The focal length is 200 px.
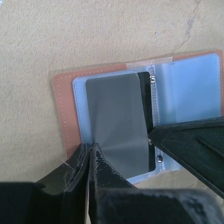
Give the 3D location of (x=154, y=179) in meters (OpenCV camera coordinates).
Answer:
(0.039, 0.063, 0.189)

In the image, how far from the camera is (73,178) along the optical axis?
0.262 feet

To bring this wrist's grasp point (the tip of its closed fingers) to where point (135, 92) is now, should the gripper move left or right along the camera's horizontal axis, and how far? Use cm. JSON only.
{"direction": "right", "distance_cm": 3.5}

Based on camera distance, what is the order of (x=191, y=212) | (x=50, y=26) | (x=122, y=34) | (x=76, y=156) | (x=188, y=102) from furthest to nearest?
(x=188, y=102)
(x=122, y=34)
(x=50, y=26)
(x=76, y=156)
(x=191, y=212)

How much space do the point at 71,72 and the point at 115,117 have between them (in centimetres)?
4.9

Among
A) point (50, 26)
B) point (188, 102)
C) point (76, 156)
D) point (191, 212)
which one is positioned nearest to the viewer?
point (191, 212)

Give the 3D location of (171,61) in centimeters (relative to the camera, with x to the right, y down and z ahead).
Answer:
(5.1, -4.3, 17.7)

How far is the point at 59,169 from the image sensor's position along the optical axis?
0.091 meters

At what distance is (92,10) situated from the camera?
0.473 ft

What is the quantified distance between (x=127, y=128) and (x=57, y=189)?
104 millimetres

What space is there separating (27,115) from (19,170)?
0.041 meters

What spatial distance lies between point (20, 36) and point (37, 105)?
4.7 centimetres

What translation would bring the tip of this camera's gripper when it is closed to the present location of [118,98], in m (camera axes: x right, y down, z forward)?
(0.021, -0.037, 0.012)

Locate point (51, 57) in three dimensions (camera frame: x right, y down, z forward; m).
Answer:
(-0.043, -0.038, 0.137)

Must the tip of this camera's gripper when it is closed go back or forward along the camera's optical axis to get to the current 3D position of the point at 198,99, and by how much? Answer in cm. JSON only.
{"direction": "forward", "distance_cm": 4.4}

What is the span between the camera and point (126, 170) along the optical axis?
171 millimetres

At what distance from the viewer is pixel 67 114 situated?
0.147 meters

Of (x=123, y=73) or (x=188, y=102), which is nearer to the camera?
(x=123, y=73)

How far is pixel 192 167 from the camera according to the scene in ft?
0.497

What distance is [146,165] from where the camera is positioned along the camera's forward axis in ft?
0.587

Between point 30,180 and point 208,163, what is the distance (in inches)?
5.17

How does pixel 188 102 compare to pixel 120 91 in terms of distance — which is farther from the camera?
pixel 188 102

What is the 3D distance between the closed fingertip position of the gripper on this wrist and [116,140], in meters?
0.025

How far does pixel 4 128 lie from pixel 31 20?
0.245 ft

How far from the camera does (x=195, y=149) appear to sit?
15.3 cm

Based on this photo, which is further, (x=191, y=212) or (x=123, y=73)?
(x=123, y=73)

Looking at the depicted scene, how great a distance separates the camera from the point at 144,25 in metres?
0.162
